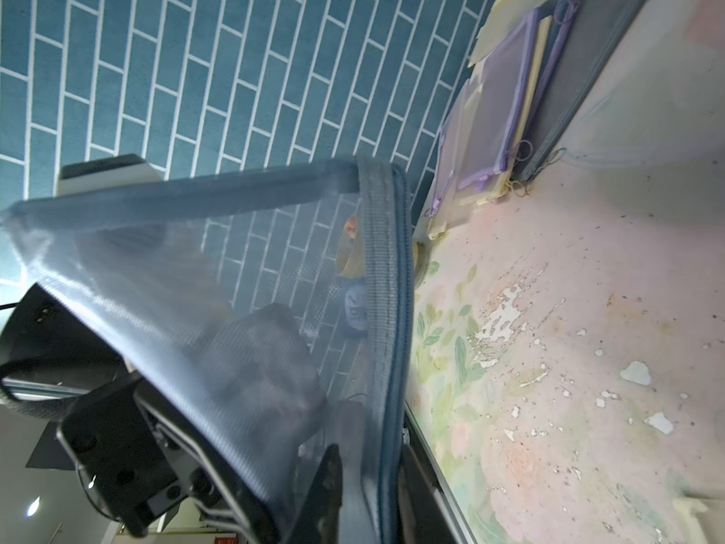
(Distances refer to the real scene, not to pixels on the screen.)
Question: what is distance between point (609,430) and point (703,52)
Answer: 0.309 m

Question: If I'm looking through this camera, how far away is point (522,224)?
Answer: 0.401 m

Question: What's the distance from my viewpoint to point (609,430)?
Answer: 0.257 m

Question: Report the depth value at point (377,47).
Answer: 0.592 m

